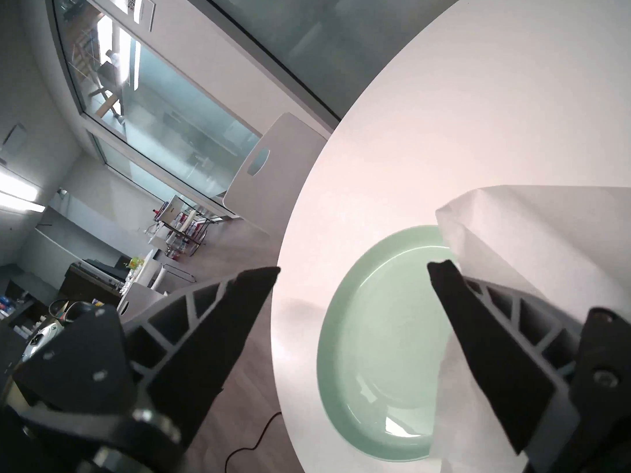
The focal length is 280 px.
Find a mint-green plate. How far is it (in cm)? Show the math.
Position in the image: (384, 356)
Endpoints: (364, 452), (404, 230)
Size in pixels = sqrt((404 - 364)^2 + (452 - 230)^2) = 226 px
Physical size: about 18.7 cm
Distance = focal length * physical size / size in pixels = 280 * 18.7 / 226 = 23.2 cm
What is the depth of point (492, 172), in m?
0.273
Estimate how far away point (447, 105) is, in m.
0.399
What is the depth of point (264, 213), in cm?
103.5
